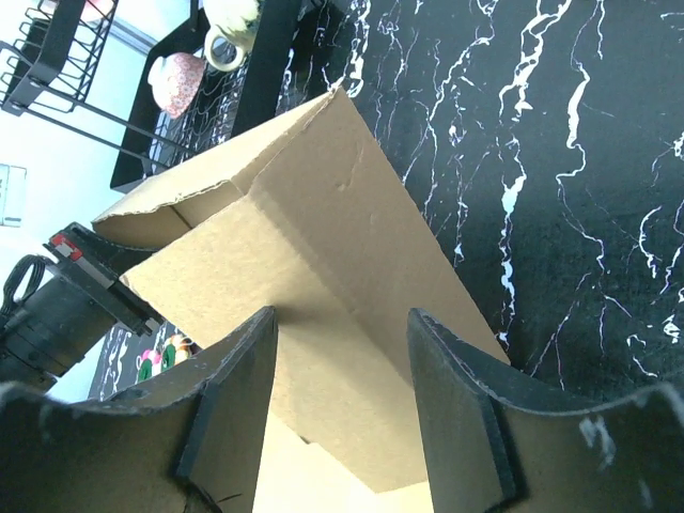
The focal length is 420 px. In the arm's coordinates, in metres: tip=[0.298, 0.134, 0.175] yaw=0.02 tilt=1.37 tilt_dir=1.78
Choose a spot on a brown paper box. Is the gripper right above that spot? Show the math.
Brown paper box: pixel (293, 218)
Spot straight below the gripper: (341, 315)
Error right in the image ≈ 0.009 m (as if seen from straight overhead; perspective puts the point's pixel left of the landing spot)
Error up in the image ≈ 0.023 m
Image right, in the arm's axes = (cos(yaw), sin(yaw)) = (cos(0.02), sin(0.02)) = (1.000, 0.020)
Image up, in the arm's axes = (-sin(yaw), cos(yaw)) = (-0.020, 1.000)
Move = error right × image right + error up × image up = 0.009 × (1.000, 0.020) + 0.023 × (-0.020, 1.000) = (0.009, 0.023) m
Goal = tip + move = (0.298, 0.134) + (0.009, 0.023) = (0.307, 0.157) m
Length of the move = √(0.009² + 0.023²) = 0.025 m
Lined up (within 0.02 m)? 0.025 ≥ 0.02, so no
